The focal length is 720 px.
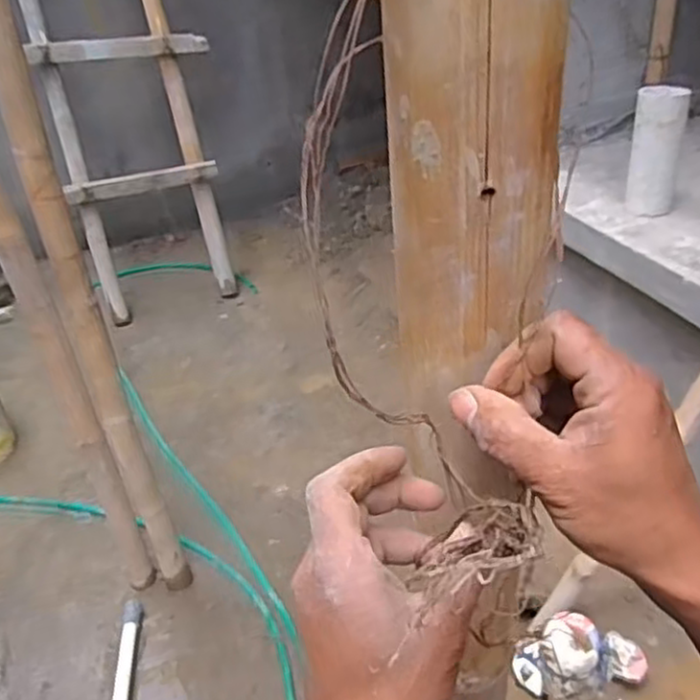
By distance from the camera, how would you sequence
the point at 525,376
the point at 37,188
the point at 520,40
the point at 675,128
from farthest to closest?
the point at 675,128 → the point at 37,188 → the point at 525,376 → the point at 520,40

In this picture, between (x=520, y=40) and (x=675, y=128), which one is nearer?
(x=520, y=40)

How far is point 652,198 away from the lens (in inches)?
67.30

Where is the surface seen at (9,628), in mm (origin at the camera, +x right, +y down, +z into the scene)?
(-858, 729, 1902)

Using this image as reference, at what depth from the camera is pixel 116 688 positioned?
1.683 metres

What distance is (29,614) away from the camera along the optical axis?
1929 mm

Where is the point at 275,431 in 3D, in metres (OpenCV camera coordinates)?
(-0.237, 0.299, 2.554)

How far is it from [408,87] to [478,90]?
27 mm

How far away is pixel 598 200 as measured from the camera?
182.4 centimetres

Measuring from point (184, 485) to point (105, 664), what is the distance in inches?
27.27

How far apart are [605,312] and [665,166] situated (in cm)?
36.4

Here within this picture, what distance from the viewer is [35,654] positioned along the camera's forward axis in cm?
182.4

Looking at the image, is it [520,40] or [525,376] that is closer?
[520,40]

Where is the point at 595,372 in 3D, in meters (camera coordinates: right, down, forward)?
(0.097, 0.010, 0.272)

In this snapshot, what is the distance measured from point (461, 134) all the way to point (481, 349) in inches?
3.57

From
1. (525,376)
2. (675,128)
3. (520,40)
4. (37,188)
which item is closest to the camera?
(520,40)

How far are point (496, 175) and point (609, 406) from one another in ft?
0.317

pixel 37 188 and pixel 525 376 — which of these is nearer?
pixel 525 376

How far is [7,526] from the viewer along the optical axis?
2.370 m

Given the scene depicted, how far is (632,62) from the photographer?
2.097m

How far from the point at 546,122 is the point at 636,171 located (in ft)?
5.308

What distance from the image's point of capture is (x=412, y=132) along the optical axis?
11.02 inches

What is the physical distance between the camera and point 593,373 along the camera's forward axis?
272 millimetres
